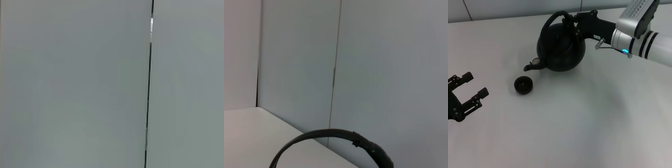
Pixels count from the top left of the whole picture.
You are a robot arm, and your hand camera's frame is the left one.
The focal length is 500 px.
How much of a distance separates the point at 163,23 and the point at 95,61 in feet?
0.71

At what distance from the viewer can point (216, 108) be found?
919 millimetres

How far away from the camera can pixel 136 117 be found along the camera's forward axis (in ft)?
3.08

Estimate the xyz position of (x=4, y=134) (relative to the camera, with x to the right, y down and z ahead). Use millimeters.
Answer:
(-138, 65, 635)

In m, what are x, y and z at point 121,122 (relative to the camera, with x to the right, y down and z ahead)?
(0.017, 0.068, 0.892)

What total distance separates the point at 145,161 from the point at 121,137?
0.358ft

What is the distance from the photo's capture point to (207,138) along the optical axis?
0.92 m

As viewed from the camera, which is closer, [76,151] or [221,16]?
[76,151]

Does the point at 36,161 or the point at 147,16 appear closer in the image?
the point at 36,161

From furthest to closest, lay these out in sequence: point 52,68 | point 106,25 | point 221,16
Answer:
point 221,16
point 106,25
point 52,68

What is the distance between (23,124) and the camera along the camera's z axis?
66.7 centimetres

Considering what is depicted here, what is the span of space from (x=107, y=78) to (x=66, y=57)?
121 mm

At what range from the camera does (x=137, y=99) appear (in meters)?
0.94

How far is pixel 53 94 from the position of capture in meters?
0.72

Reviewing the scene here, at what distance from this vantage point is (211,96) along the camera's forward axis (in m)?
0.92

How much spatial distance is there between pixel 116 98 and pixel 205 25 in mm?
212

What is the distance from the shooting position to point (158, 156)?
966 mm

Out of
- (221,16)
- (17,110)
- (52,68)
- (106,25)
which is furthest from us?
(221,16)

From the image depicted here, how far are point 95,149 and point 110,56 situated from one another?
16.0 centimetres

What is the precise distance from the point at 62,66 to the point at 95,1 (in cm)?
13.5

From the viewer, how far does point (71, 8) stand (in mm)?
757

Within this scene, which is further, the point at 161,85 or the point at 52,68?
the point at 161,85

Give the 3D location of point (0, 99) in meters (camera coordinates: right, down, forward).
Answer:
(-0.141, 0.019, 0.627)
